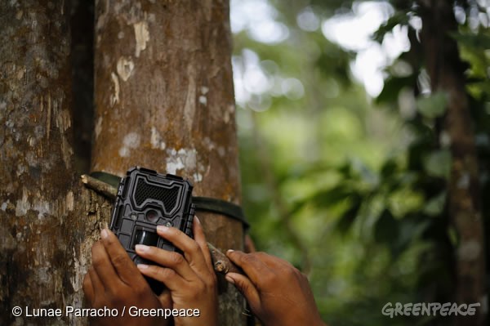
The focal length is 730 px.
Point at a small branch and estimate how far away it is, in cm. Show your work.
Location: (216, 252)
Opposite edges: (82, 176), (242, 274)
Apparent span = √((242 - 82)² + (274 - 176)²) = 188 px
Physical span ≈ 22.7 cm
Distance = focal length · physical span / apparent span = 730 · 22.7 / 188 = 88.1 cm
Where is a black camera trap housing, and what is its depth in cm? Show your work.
Location: (151, 212)
Opposite edges: (151, 288), (159, 175)
Apparent span = √((159 - 151)² + (288 - 175)²) = 113 px
Physical span ≈ 13.3 cm
Distance = focal length · physical span / apparent span = 730 · 13.3 / 113 = 85.9 cm
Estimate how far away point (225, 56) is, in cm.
102.9
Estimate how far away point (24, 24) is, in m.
0.899
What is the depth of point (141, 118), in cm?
94.5
